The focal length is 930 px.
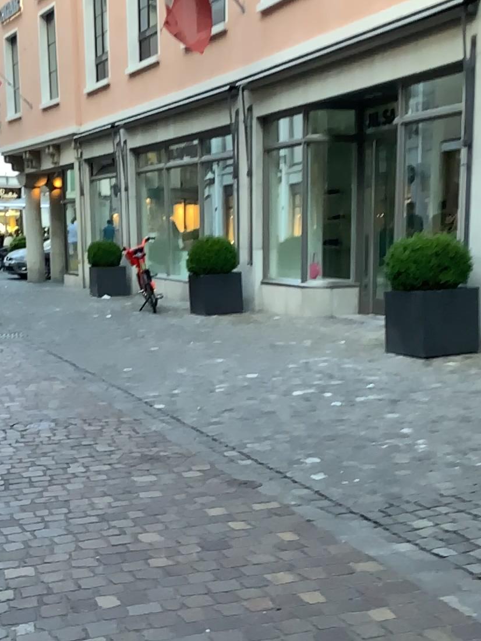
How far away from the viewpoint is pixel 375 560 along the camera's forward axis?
3.45 m

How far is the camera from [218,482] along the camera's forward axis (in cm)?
453

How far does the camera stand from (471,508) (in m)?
4.05

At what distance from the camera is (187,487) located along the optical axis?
4447 mm

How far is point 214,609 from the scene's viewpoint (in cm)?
298

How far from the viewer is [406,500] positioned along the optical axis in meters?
4.20

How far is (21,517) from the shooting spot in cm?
395

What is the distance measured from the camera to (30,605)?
118 inches
